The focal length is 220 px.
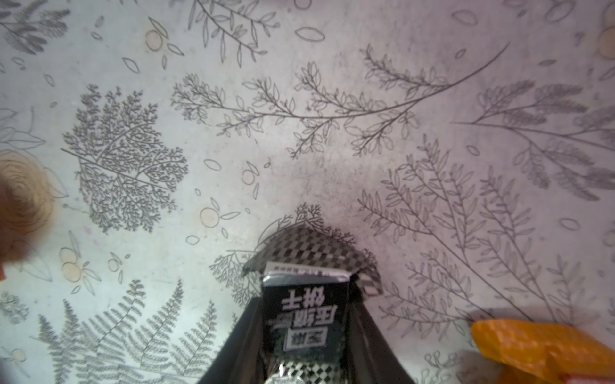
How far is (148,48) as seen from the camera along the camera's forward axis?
9.0 centimetres

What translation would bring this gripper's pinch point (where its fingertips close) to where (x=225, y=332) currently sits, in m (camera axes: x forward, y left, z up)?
(0.013, 0.040, -0.017)

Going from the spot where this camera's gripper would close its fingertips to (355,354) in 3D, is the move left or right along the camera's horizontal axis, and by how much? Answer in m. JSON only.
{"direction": "right", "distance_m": 0.018}

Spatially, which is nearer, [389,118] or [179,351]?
[389,118]

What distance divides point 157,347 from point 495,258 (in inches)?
6.55

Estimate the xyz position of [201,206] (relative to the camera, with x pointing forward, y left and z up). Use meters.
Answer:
(0.099, 0.046, -0.008)

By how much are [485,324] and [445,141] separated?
2.88 inches

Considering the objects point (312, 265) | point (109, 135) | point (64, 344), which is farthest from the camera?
point (64, 344)

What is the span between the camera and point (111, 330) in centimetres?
11.4

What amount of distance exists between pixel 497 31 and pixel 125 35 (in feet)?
0.478

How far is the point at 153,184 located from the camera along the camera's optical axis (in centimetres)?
10.0

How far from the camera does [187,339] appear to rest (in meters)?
0.111

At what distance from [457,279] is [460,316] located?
0.055 feet

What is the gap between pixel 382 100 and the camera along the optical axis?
85 mm

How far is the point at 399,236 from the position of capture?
0.093 metres

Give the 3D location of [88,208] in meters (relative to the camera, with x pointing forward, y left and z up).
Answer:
(0.105, 0.104, -0.009)

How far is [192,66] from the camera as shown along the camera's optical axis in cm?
9.0

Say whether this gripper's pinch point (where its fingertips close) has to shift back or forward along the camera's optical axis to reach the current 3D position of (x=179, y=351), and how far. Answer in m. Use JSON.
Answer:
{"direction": "forward", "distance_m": 0.017}

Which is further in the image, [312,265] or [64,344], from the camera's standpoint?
[64,344]

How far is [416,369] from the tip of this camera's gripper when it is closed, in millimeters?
60

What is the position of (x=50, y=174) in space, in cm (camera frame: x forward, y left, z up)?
(10.4, 12.1, 0.6)

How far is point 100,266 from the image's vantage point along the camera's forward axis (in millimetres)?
109

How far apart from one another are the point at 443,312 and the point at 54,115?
195mm

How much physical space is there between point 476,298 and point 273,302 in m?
0.088

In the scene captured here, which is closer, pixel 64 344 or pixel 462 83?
pixel 462 83

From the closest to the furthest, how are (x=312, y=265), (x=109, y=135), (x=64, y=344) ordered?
1. (x=312, y=265)
2. (x=109, y=135)
3. (x=64, y=344)

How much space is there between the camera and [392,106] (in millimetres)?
85
